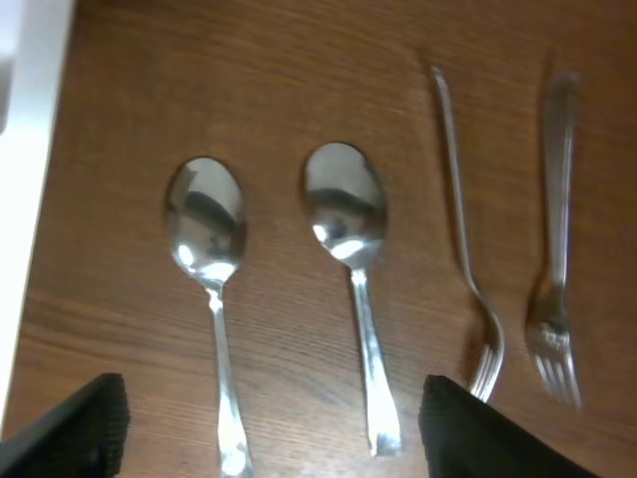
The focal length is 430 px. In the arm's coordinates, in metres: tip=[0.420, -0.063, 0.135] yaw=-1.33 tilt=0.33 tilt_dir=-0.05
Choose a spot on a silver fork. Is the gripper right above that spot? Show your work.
Silver fork: pixel (548, 337)
Where the gripper would land: (244, 271)
Error right in the picture: about 0.184 m
Error up in the picture: about -0.044 m
Picture right, in the arm's axes = (cos(yaw), sin(yaw)) = (cos(-1.33), sin(-1.33)) = (0.238, -0.971)
Picture up, in the arm's axes = (-sin(yaw), cos(yaw)) = (0.971, 0.238)
Move = error right * picture right + error up * picture up = 0.184 * (0.238, -0.971) + (-0.044) * (0.971, 0.238) = (0.001, -0.189) m
Target = tip + move = (0.420, -0.063) + (0.001, -0.189) = (0.421, -0.252) m
Distance to move = sqrt(0.001^2 + (-0.189)^2) = 0.189 m
Lined up (within 0.02 m)? 0.189 >= 0.02, so no
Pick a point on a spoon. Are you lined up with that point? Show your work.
Spoon: pixel (345, 194)
Where the gripper would land: (244, 271)
Error right in the picture: about 0.056 m
Error up in the picture: about 0.042 m
Picture right, in the arm's axes = (cos(yaw), sin(yaw)) = (cos(-1.33), sin(-1.33)) = (0.238, -0.971)
Picture up, in the arm's axes = (-sin(yaw), cos(yaw)) = (0.971, 0.238)
Move = error right * picture right + error up * picture up = 0.056 * (0.238, -0.971) + 0.042 * (0.971, 0.238) = (0.054, -0.044) m
Target = tip + move = (0.420, -0.063) + (0.054, -0.044) = (0.474, -0.107) m
Distance to move = sqrt(0.054^2 + (-0.044)^2) = 0.070 m
Lined up (within 0.02 m)? 0.070 >= 0.02, so no
